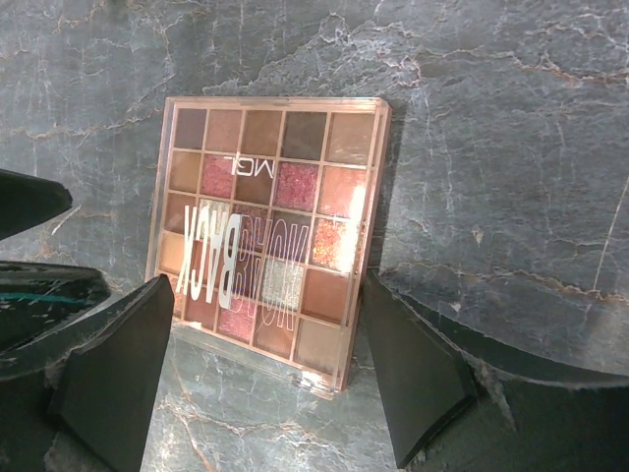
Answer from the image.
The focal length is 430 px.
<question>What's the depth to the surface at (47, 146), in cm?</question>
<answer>Its depth is about 24.6 centimetres.</answer>
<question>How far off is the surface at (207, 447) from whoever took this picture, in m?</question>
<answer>It's about 0.191 metres away.</answer>
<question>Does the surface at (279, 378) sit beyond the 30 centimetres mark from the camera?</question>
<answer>No.</answer>
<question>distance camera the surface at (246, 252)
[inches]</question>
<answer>The surface at (246, 252) sits about 6.9 inches away.</answer>
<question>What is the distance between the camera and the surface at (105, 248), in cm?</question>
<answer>22.2 centimetres, roughly.</answer>
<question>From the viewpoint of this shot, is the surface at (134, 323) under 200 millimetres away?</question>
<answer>Yes.</answer>
